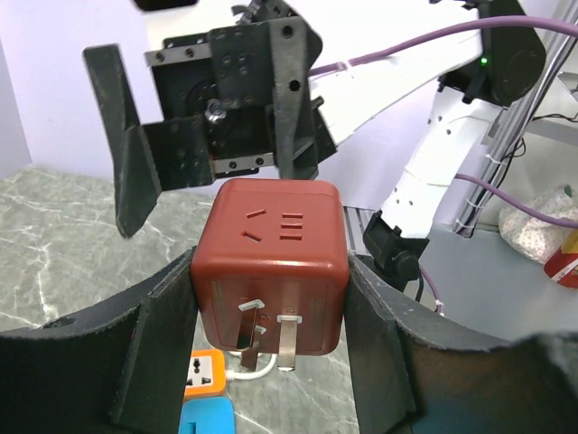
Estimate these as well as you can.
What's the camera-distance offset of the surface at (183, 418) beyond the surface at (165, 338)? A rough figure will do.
27 centimetres
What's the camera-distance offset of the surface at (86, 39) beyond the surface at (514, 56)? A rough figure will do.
30 centimetres
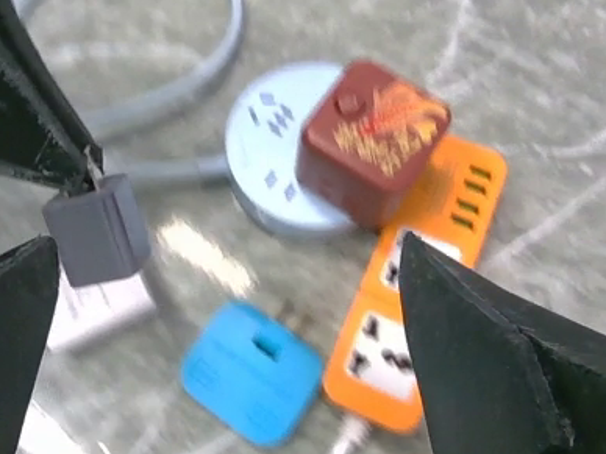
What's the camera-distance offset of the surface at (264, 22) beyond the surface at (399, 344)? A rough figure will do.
9 centimetres
